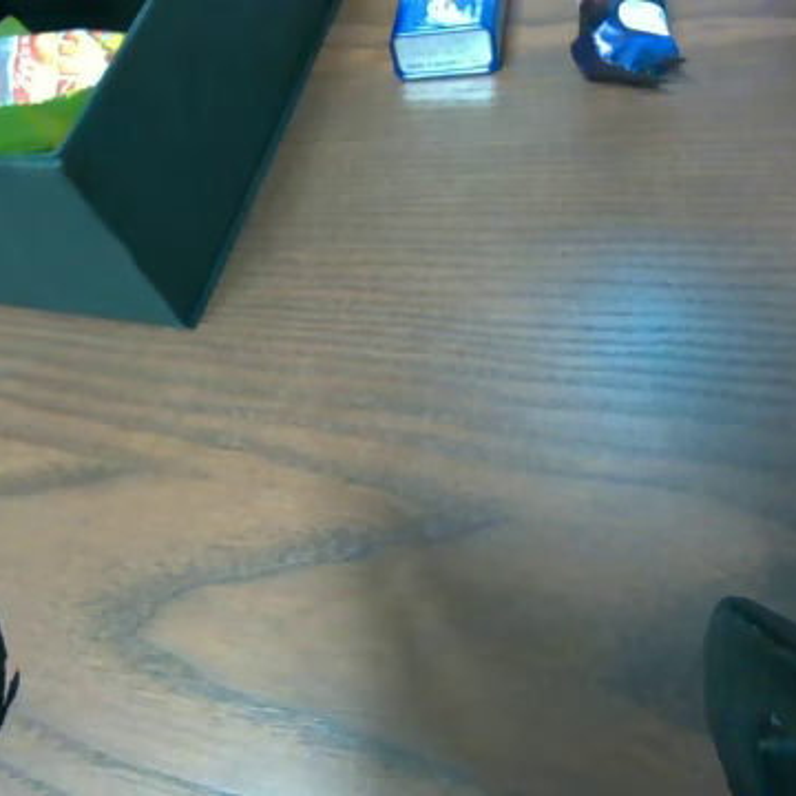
Turn the photo upside down with a half-turn. Is the blue chocolate bar seen at (445, 43) then to the left or right of the blue Eclipse mint pack seen at (622, 47)? right
Tap the blue Eclipse mint pack seen at (622, 47) on its right side, camera view. Does the blue Eclipse mint pack seen at (622, 47) end up farther or closer, relative to the blue chocolate bar seen at (445, 43)? closer
